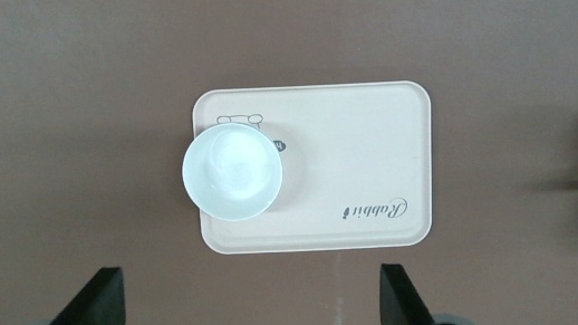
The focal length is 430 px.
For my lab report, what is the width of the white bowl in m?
Approx. 0.120m

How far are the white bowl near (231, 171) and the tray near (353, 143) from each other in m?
Approx. 0.162m

